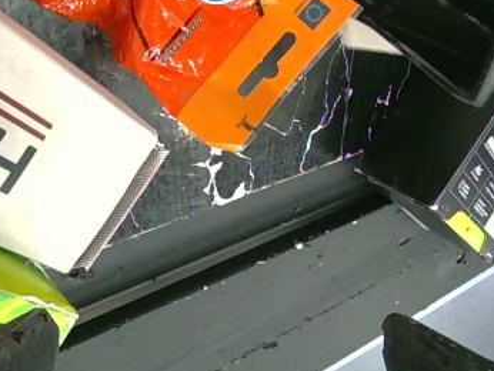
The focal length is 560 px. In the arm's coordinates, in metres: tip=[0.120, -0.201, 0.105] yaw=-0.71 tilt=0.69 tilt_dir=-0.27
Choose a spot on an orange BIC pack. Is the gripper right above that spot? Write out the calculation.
Orange BIC pack: at (210, 9)
Where the gripper would land: (116, 222)
Error right in the image ≈ 0.044 m
Error up in the image ≈ 0.063 m
Image right, in the arm's axes = (cos(yaw), sin(yaw)) = (cos(-0.71), sin(-0.71)) = (0.758, -0.652)
Image up, in the arm's axes = (-sin(yaw), cos(yaw)) = (0.652, 0.758)
Move = error right × image right + error up × image up = 0.044 × (0.758, -0.652) + 0.063 × (0.652, 0.758) = (0.074, 0.019) m
Target = tip + move = (0.120, -0.201) + (0.074, 0.019) = (0.194, -0.182) m
Length of the move = √(0.074² + 0.019²) = 0.076 m
Lined up (within 0.02 m)? 0.076 ≥ 0.02, so no
